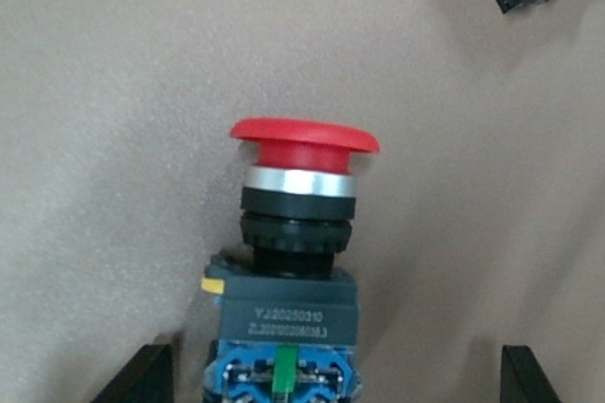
**Question:** What horizontal-and-vertical displacement aligns the gripper with the red button at (284, 285)? Answer in m. Return JSON. Use signs: + is right and up.
**Answer:** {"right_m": -0.012, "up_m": 0.029}

